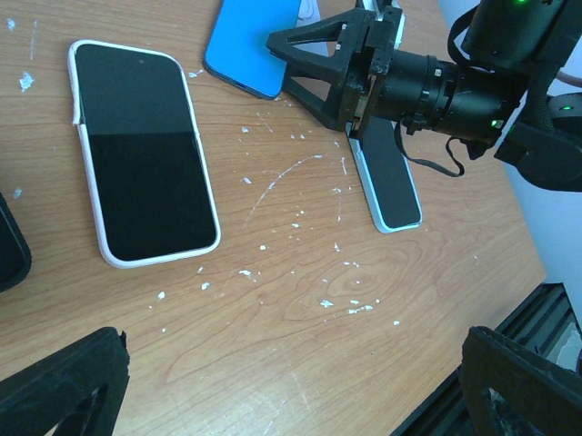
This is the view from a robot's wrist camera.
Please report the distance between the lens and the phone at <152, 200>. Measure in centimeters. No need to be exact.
about 23cm
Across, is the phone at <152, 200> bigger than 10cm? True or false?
false
